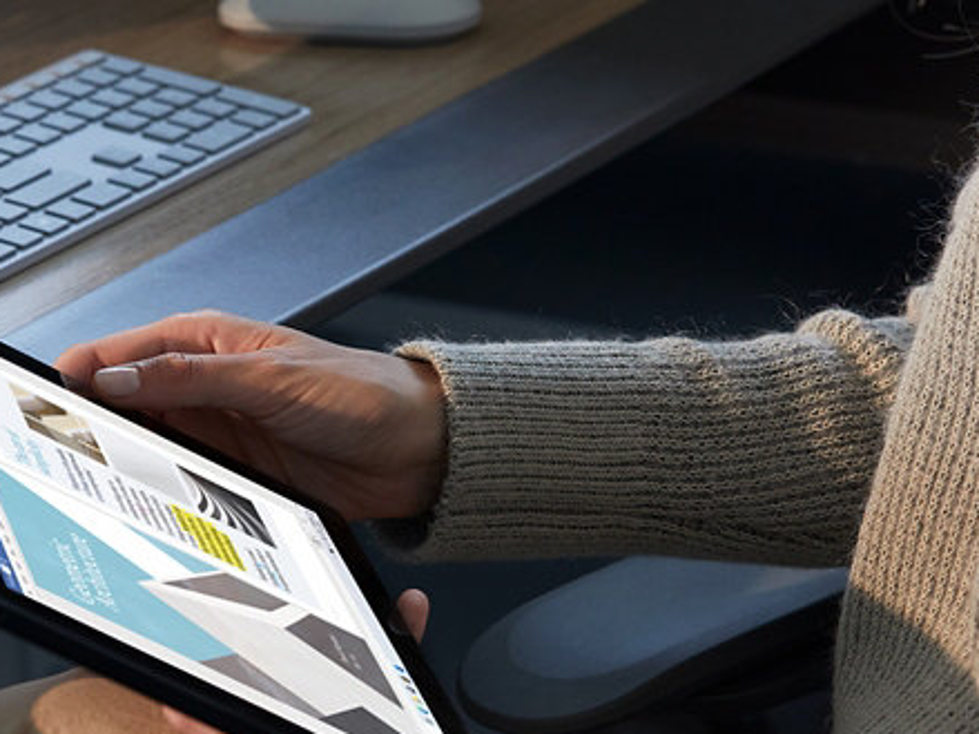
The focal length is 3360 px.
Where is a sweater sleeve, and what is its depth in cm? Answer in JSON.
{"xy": [663, 445], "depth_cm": 146.4}
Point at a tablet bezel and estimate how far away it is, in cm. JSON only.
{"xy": [139, 665], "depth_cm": 110.4}
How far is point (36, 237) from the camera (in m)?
1.501
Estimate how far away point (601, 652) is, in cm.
137.3
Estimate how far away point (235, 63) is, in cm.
174.0
